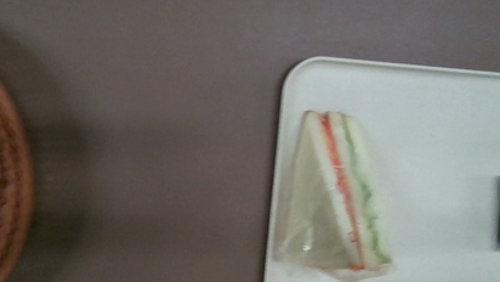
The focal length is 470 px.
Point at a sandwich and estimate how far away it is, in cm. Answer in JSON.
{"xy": [334, 231], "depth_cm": 37.7}
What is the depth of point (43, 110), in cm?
42.3
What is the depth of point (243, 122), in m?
0.437
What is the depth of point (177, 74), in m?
0.427
